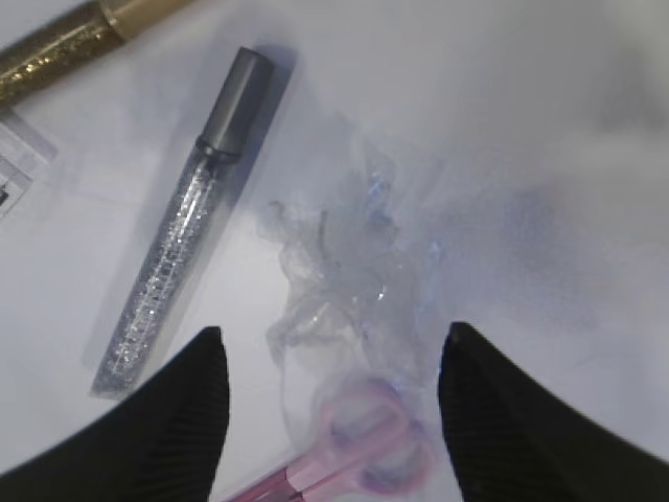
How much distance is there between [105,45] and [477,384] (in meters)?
0.134

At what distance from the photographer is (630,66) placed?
0.161 m

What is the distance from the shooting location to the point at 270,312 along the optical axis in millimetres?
184

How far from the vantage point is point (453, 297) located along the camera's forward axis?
184mm

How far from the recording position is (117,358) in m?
0.175

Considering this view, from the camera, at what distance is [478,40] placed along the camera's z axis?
0.518 feet

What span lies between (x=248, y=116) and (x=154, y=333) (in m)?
0.080

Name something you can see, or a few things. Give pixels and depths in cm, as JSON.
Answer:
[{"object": "pink scissors", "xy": [365, 455], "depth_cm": 19.9}, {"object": "plastic sheet", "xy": [350, 271], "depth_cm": 18.0}, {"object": "silver glitter glue", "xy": [183, 234], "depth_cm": 16.3}, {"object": "gold glitter glue", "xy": [73, 37], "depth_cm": 14.5}]

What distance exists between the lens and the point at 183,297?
181 mm

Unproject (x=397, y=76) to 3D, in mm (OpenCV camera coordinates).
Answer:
(19, -48, 161)

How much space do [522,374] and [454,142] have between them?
0.092 metres

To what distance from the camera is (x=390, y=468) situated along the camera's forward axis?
0.674 feet

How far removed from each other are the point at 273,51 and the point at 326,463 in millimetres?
151

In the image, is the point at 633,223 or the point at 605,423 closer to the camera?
the point at 633,223

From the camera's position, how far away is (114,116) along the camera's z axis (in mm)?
162

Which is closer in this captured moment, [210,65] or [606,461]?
[606,461]

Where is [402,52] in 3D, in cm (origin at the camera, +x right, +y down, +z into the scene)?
(2.0, -5.5, 15.8)

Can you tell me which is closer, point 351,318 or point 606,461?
point 606,461
